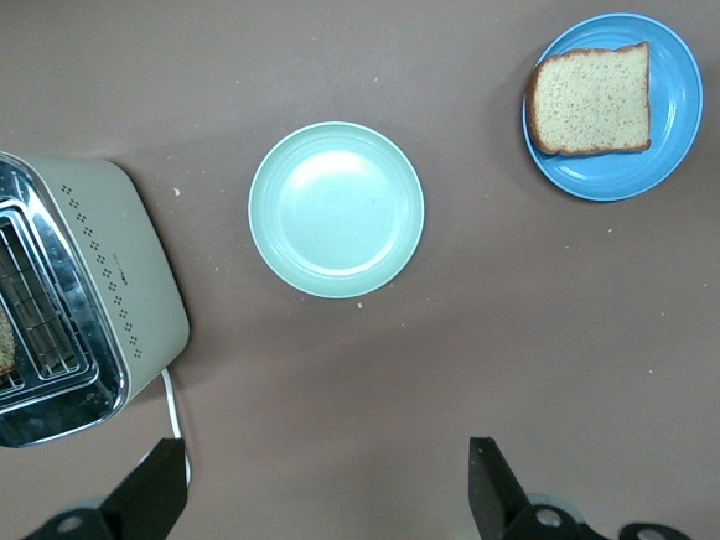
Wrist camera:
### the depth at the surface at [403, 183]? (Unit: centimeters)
54.7 cm

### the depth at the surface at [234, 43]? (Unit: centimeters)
53.0 cm

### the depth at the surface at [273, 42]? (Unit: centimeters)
53.0 cm

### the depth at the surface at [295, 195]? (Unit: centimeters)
55.6 cm

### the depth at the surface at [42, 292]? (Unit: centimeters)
42.0 cm

